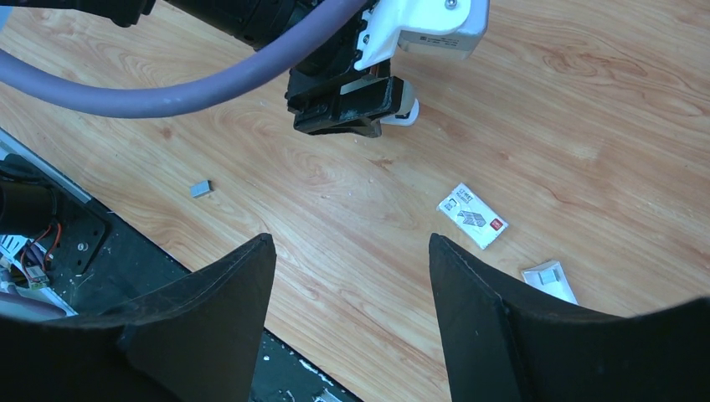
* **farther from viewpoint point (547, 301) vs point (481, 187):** point (481, 187)
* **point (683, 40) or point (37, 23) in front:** point (683, 40)
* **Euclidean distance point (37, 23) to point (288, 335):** 21.9 inches
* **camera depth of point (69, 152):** 18.1 inches
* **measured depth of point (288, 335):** 14.1 inches
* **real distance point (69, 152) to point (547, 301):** 22.2 inches
